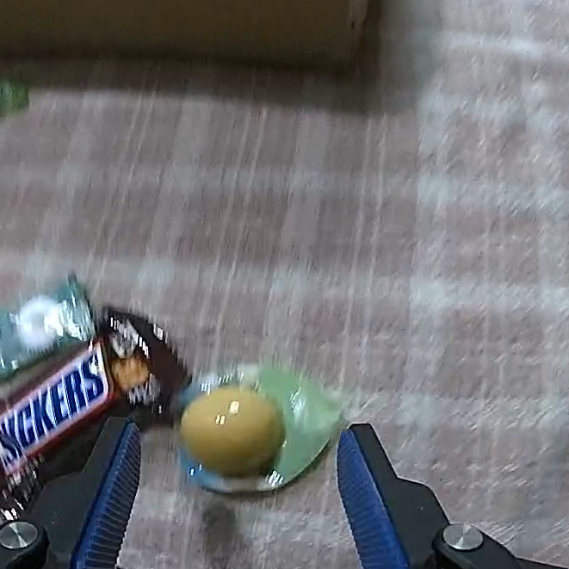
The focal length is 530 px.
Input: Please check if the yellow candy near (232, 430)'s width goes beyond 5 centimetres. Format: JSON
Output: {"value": false}
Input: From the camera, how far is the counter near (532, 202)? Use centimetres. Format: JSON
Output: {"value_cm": 17.2}
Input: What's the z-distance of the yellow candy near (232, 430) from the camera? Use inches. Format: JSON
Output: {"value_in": 5.9}
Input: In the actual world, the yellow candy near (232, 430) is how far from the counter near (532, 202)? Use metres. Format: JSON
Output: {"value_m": 0.135}
